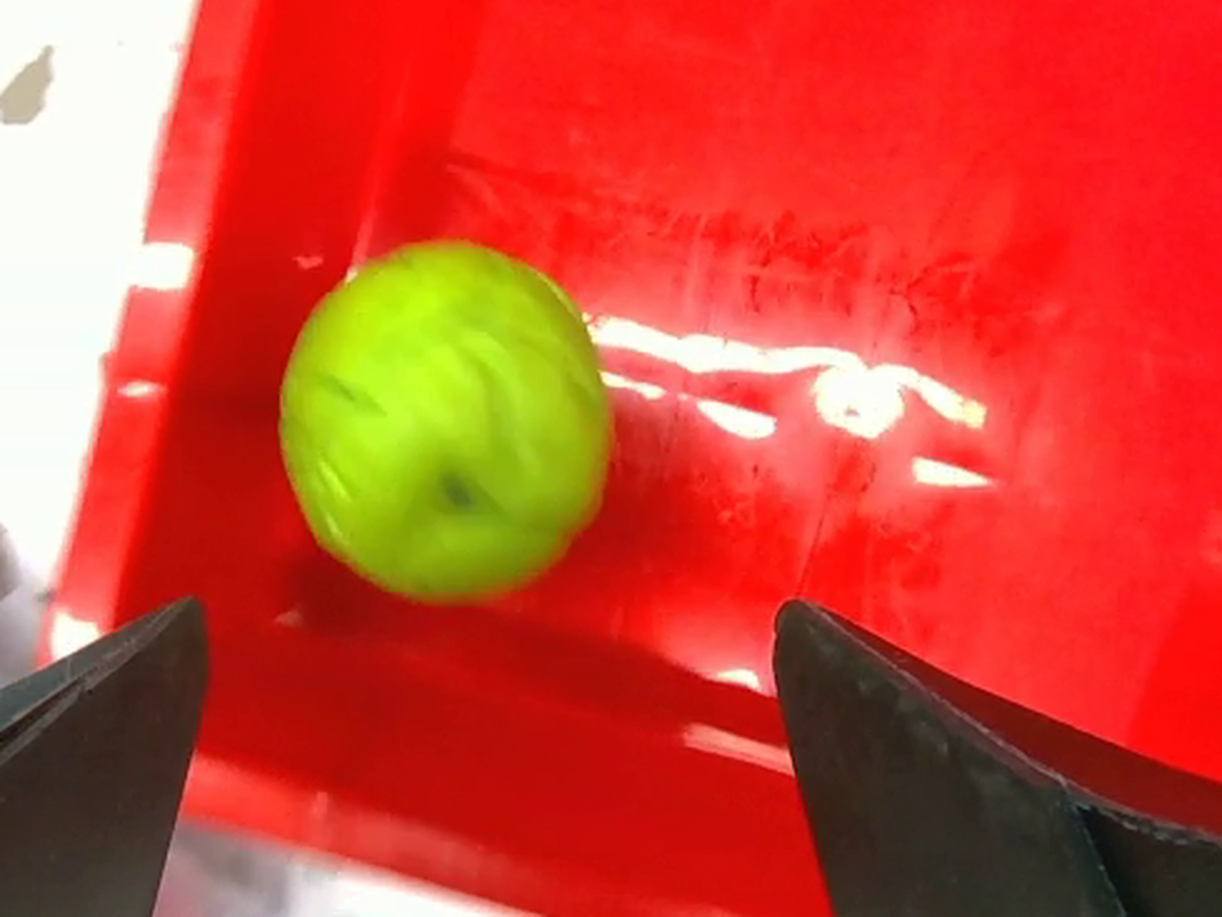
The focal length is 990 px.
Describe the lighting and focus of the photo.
Bright with strong glare, slightly blurry

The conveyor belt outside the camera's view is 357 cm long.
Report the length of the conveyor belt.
The conveyor belt is 357 cm long.

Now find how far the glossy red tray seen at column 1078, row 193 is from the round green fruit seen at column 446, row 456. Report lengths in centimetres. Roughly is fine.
Somewhere around 16 centimetres.

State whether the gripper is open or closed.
The gripper is open.

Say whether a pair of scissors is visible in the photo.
No, no scissors visible

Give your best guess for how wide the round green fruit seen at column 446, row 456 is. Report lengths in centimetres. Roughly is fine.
I'd put it at 6 centimetres.

